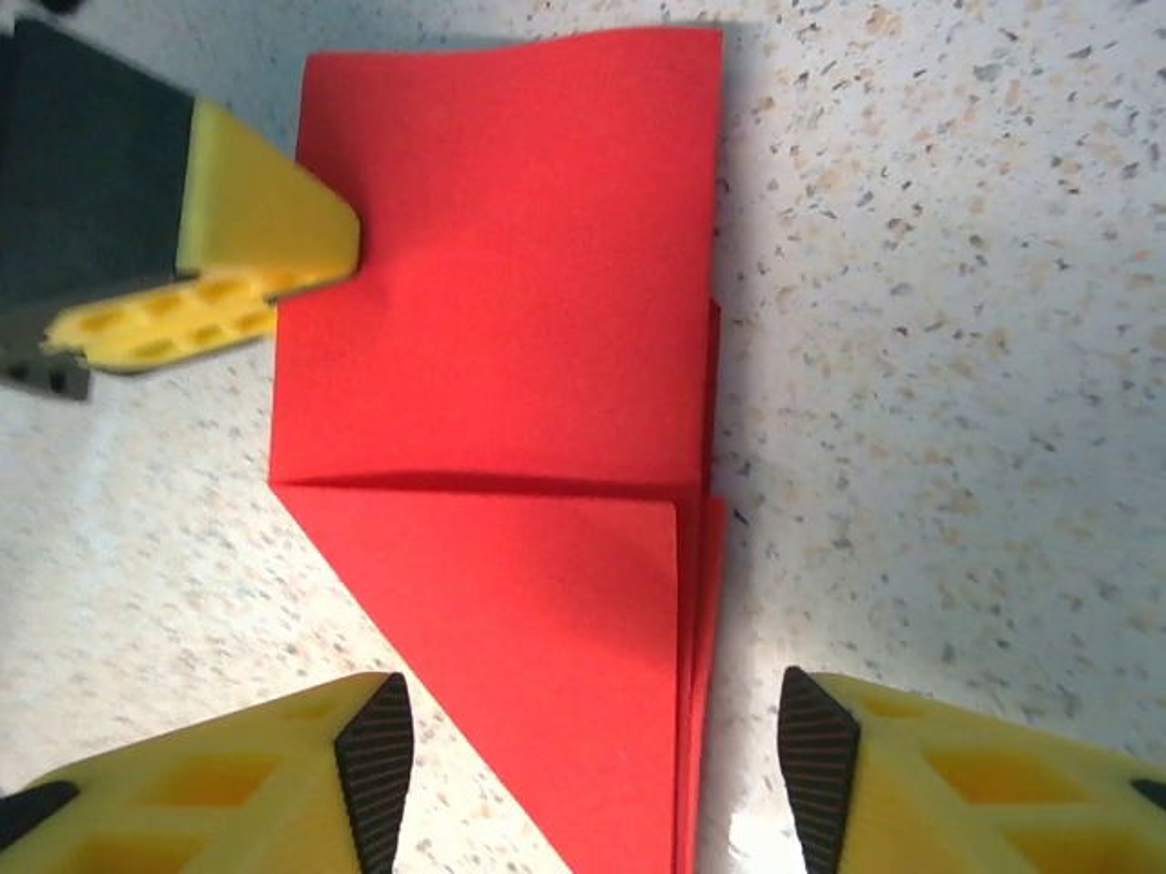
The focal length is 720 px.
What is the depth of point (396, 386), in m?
0.165
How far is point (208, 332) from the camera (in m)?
0.168
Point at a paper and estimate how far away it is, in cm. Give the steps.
Pixel: (492, 432)
Edges: (495, 52), (498, 775)
Apparent size = √((498 − 495)² + (775 − 52)²) = 723 px
True size ≈ 16.5 cm
Depth = focal length × true size / apparent size = 720 × 16.5 / 723 = 16.4 cm
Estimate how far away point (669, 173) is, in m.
0.153
